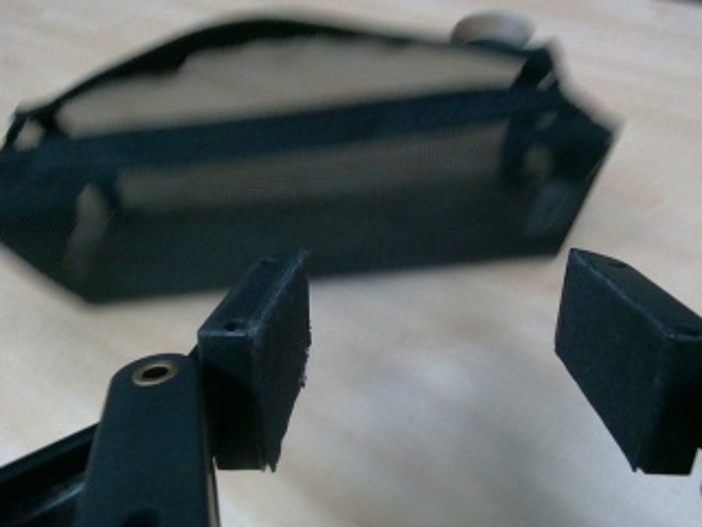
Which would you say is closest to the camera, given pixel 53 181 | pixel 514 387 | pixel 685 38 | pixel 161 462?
pixel 161 462

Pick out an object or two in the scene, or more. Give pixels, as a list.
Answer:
- pouch [286,187]

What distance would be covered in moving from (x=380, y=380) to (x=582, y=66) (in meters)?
0.217

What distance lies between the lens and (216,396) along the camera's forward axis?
72 millimetres

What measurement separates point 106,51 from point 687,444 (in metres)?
0.379

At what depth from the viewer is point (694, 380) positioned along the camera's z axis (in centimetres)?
6.6

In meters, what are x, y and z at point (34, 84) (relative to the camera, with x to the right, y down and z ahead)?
(-0.198, -0.113, 0.315)

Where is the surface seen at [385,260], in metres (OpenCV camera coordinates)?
(0.014, -0.001, 0.185)

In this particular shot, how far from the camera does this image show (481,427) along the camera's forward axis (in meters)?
0.152

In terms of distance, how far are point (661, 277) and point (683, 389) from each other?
131 mm

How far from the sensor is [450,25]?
304 millimetres

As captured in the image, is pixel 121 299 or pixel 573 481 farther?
pixel 121 299

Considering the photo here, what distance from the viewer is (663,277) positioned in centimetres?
17.5

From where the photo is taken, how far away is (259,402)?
0.072 metres

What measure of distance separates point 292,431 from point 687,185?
7.69 inches

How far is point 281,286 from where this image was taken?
0.085 m

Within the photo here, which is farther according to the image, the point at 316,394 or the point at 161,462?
the point at 316,394

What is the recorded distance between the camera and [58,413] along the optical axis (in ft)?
0.575
